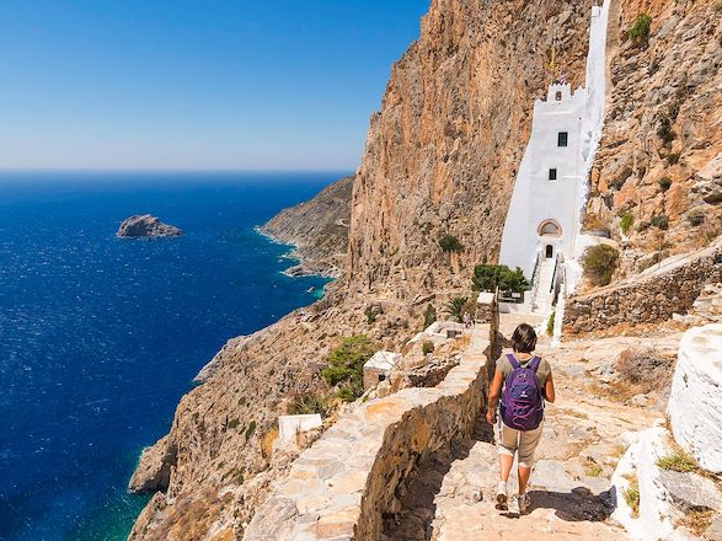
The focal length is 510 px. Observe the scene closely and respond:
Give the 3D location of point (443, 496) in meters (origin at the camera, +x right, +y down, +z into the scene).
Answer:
(0.98, 2.66, 5.91)

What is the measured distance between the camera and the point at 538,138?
95.9 ft

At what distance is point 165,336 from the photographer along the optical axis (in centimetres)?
6391

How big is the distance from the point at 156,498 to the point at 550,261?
27.8 meters

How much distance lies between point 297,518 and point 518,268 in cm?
2747

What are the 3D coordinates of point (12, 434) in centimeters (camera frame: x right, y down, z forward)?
(-2803, 1328, 4247)

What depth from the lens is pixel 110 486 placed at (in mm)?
36372

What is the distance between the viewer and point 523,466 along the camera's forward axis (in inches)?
210

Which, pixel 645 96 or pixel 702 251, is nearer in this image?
pixel 702 251

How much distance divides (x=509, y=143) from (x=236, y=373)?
91.2 feet

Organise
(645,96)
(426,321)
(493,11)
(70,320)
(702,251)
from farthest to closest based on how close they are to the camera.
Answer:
(70,320) → (493,11) → (426,321) → (645,96) → (702,251)

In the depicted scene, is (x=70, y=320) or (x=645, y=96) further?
(x=70, y=320)

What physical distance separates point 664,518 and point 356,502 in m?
2.69

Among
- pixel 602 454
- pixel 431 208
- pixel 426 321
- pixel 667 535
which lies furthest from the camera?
pixel 431 208

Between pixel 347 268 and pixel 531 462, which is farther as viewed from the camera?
pixel 347 268

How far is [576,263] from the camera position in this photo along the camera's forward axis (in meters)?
22.3

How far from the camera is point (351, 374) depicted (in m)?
24.9

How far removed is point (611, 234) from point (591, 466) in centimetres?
1865

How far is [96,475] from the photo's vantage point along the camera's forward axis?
37515 millimetres

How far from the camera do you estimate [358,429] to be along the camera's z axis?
5923 millimetres

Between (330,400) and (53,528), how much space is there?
22672 mm

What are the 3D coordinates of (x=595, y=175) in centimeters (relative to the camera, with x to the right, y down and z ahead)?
(1209, -489, 2532)

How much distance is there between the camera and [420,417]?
645 centimetres
